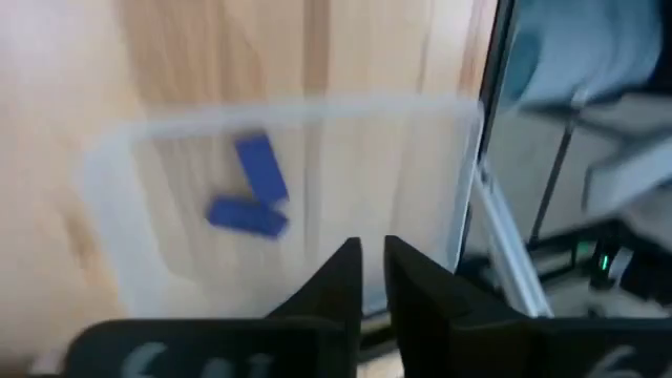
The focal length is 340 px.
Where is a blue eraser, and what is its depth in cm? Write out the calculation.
Location: (255, 153)
Endpoints: (248, 134), (274, 204)
Size in the image = √((274 − 248)² + (204 − 134)²) = 75 px
True size ≈ 4.5 cm
Depth = focal length × true size ÷ size in the image = 340 × 4.5 ÷ 75 = 20.4 cm
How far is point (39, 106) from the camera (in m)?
0.147
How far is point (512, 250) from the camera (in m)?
0.261
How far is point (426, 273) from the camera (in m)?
0.077
